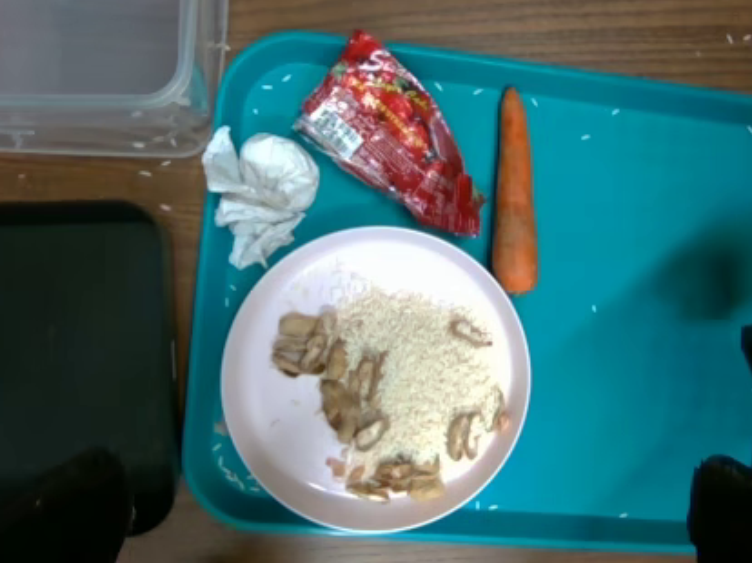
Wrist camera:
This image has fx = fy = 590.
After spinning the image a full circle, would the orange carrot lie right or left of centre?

right

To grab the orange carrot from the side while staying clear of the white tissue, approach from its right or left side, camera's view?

right

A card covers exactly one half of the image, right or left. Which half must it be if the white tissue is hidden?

left

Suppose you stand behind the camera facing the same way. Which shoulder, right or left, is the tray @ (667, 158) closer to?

right

